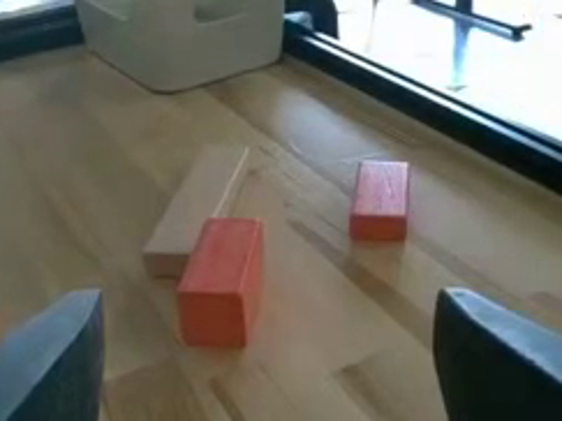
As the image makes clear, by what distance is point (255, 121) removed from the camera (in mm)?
547

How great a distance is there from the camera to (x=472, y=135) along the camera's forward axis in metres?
0.49

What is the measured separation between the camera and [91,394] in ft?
0.31

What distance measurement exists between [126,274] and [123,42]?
288 mm

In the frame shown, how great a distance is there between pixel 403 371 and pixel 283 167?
0.20 m

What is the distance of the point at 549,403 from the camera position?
0.08 m

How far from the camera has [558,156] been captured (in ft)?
1.45

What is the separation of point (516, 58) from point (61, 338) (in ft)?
10.63

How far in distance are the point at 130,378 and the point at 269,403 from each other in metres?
0.06

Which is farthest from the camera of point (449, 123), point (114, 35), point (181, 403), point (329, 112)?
point (114, 35)

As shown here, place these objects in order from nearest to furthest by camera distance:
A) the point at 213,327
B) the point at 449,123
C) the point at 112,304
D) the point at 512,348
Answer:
the point at 512,348 < the point at 213,327 < the point at 112,304 < the point at 449,123

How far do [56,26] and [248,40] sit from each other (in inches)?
8.98

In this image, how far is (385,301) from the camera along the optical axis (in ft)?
1.19

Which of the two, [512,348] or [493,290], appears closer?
[512,348]

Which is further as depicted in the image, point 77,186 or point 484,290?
point 77,186

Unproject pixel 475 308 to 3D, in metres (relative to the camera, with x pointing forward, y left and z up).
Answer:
(0.101, -0.025, -0.013)

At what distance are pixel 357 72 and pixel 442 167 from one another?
146mm

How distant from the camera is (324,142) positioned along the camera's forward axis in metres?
0.51

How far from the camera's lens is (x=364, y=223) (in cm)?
40.2

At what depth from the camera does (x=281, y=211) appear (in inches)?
17.16

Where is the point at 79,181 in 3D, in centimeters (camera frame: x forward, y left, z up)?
(47.7, 13.1, 1.9)

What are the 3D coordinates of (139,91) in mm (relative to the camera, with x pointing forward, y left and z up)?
(609, 117, 98)
